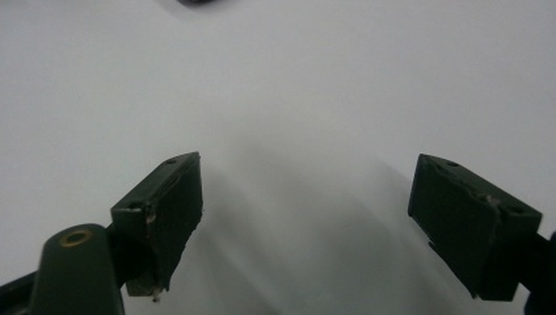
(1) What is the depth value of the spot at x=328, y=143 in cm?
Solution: 13.9
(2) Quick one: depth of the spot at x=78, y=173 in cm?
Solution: 12.1
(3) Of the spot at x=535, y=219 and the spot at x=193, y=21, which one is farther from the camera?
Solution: spot at x=193, y=21
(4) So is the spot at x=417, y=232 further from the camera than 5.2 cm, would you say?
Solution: Yes
